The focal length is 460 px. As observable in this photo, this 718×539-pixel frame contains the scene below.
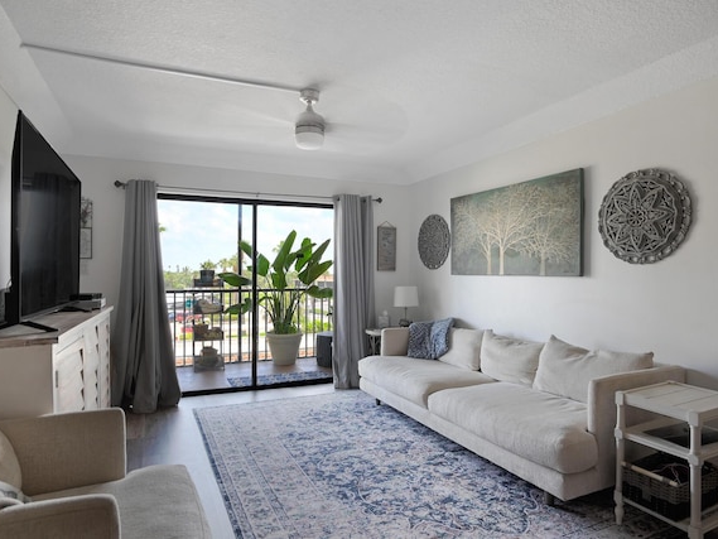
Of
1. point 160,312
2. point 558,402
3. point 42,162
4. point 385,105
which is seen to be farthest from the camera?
point 160,312

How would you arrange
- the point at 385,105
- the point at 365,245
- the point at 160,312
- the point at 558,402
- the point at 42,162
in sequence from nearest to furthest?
the point at 42,162, the point at 558,402, the point at 385,105, the point at 160,312, the point at 365,245

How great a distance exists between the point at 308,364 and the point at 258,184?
2353 millimetres

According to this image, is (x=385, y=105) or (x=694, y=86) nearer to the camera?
(x=694, y=86)

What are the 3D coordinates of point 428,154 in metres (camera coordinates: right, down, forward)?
(0.74, -1.22, 4.93)

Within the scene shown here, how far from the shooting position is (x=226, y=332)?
5407 mm

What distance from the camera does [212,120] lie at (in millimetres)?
3801

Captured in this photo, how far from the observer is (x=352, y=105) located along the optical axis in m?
3.43

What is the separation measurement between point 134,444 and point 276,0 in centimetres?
316

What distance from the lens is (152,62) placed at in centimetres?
273

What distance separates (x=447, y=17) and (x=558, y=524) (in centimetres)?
256

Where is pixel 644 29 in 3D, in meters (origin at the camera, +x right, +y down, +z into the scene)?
(1.44, -1.21, 2.31)

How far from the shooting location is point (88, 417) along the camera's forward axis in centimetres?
192

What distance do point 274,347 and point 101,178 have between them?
2634 mm

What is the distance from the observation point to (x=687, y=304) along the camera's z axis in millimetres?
2681

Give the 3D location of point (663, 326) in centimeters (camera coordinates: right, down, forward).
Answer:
(186, 35, 281)

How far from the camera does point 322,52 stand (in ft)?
8.47

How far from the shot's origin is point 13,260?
1.94m

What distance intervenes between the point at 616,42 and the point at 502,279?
6.94 ft

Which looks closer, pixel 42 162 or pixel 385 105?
pixel 42 162

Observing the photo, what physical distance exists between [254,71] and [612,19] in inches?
77.3

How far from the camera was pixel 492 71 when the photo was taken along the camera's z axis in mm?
2829

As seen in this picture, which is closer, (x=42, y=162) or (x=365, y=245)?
(x=42, y=162)
